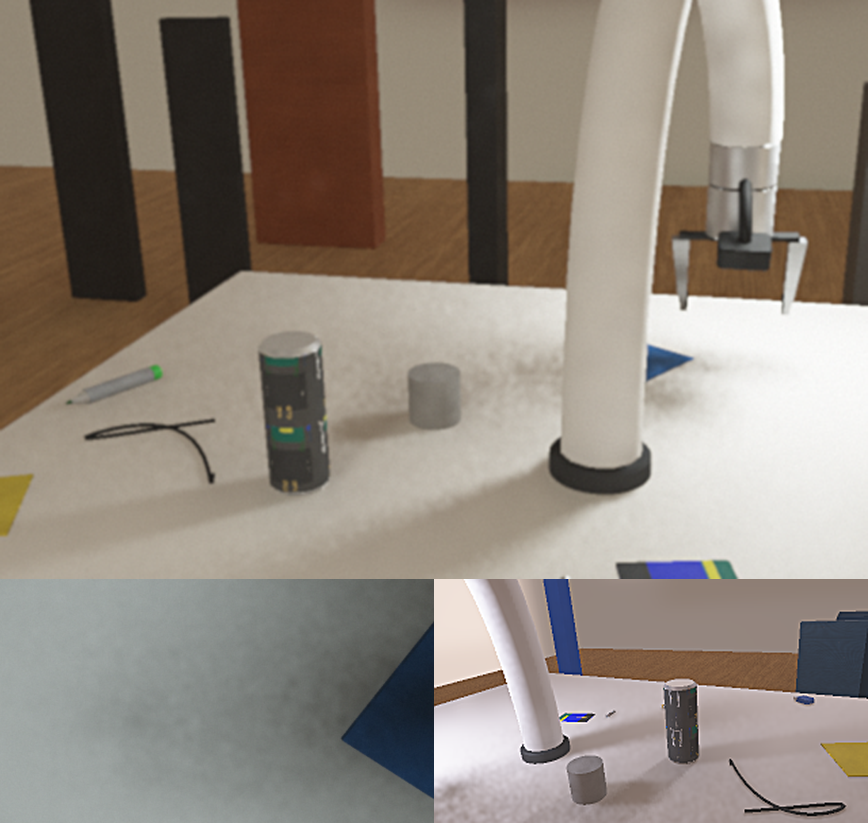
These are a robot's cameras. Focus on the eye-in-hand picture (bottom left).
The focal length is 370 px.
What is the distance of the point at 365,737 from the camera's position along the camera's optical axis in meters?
0.138

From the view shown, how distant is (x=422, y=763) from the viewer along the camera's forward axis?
14.1 cm

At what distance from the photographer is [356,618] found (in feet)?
0.416

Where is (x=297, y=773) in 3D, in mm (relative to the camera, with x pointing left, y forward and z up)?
(-32, 147, -29)

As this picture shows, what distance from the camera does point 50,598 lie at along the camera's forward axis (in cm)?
13.0

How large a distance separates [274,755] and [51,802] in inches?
3.62

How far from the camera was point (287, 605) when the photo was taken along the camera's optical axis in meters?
0.126

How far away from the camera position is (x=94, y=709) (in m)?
0.142

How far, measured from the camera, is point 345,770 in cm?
14.6

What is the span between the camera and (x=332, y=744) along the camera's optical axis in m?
0.142

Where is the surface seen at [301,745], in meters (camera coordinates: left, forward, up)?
(-0.033, 0.143, -0.018)

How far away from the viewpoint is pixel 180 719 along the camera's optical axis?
14.2 cm

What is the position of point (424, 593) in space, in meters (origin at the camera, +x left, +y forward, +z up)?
(-0.072, 0.123, 0.037)
